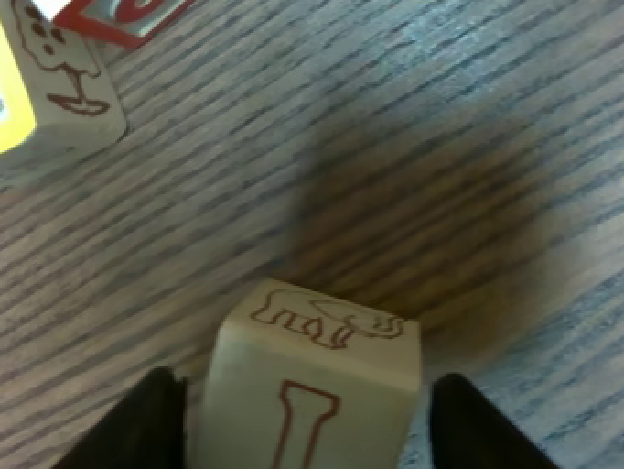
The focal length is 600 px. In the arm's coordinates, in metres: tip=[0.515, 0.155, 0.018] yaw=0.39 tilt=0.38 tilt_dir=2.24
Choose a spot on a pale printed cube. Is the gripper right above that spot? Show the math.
Pale printed cube: pixel (315, 376)
Going straight down, the gripper lands at: (323, 402)
Offset right in the image: about 0.001 m
Offset up in the image: about 0.009 m
Image right, in the arm's axes = (cos(yaw), sin(yaw)) = (cos(0.39), sin(0.39)) = (0.925, 0.380)
Image up, in the arm's axes = (-sin(yaw), cos(yaw)) = (-0.380, 0.925)
Move = offset right * image right + offset up * image up = 0.001 * (0.925, 0.380) + 0.009 * (-0.380, 0.925) = (-0.002, 0.009) m
Target = tip + move = (0.515, 0.155) + (-0.002, 0.009) = (0.513, 0.164) m
Distance to move = sqrt((-0.002)^2 + 0.009^2) = 0.009 m
Lined up (within 0.02 m)? 0.009 < 0.02, so yes
